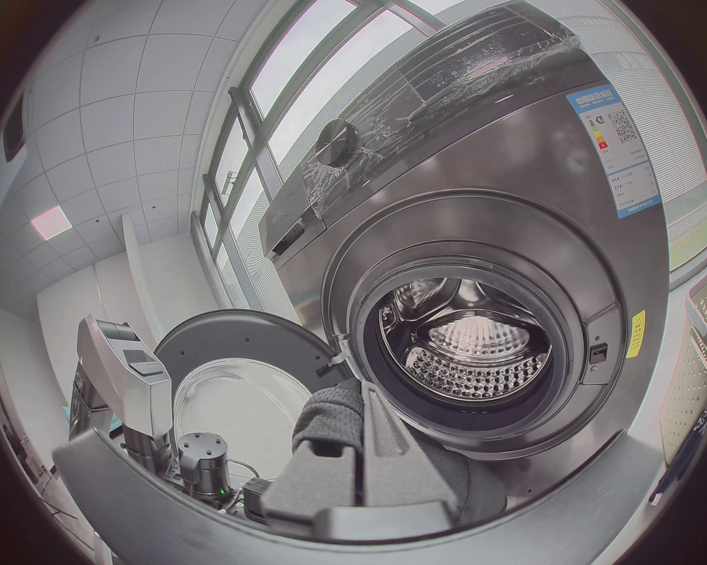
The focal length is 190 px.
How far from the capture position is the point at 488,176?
13.2cm

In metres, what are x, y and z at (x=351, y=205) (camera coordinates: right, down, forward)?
(-0.004, -0.095, 0.227)

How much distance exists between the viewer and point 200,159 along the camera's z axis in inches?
75.36

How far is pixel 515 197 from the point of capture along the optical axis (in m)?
0.125

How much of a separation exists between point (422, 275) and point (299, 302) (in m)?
0.271

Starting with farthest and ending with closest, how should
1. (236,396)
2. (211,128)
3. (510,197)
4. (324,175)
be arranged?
(211,128)
(236,396)
(324,175)
(510,197)

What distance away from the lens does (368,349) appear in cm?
33.2

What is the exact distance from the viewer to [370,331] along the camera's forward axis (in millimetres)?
337

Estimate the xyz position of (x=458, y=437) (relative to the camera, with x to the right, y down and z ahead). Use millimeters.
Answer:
(184, 277, 254)

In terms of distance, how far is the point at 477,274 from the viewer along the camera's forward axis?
171 mm

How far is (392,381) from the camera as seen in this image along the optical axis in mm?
355

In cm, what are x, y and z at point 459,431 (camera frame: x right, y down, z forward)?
(18.2, 26.0, 25.2)

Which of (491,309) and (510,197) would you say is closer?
(510,197)

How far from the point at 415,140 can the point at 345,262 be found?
18.0cm

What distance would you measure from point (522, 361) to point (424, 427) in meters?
0.317

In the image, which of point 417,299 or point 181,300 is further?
point 181,300

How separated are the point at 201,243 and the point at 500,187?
4299mm

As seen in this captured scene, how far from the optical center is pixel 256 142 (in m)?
1.364

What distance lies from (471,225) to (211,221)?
376.5 cm

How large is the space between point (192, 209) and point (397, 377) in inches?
167.54

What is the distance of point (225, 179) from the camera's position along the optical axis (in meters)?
1.828

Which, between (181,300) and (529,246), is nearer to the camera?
(529,246)

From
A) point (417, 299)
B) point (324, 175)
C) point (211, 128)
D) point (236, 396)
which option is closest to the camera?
point (324, 175)
